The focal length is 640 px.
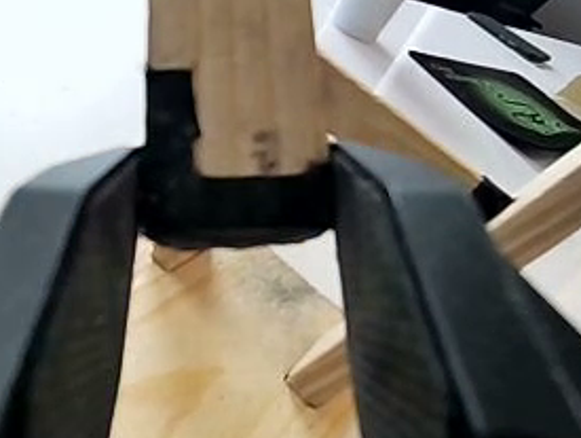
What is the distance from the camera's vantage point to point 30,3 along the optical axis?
46.9cm

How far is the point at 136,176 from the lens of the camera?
9.9 centimetres

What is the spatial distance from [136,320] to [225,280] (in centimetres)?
5.8

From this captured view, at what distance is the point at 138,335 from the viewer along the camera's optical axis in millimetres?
265

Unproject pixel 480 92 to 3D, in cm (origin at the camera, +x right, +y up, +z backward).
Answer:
(24.6, 16.7, -85.5)

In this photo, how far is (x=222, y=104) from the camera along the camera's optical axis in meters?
0.11

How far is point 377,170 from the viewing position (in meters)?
0.09

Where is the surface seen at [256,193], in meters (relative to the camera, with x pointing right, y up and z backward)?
(-0.006, 0.004, -0.107)

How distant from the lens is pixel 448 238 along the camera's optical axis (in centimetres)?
7.5

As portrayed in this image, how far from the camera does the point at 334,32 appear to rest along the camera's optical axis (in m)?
0.78

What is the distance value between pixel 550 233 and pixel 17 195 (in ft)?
0.66

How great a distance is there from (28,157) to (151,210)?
0.27 meters

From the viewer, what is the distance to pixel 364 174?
0.302 ft

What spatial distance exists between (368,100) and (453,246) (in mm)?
193

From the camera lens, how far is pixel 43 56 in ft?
1.39

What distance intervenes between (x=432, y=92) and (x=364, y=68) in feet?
0.32

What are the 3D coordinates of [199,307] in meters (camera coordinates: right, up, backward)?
(-0.041, -0.040, -0.293)
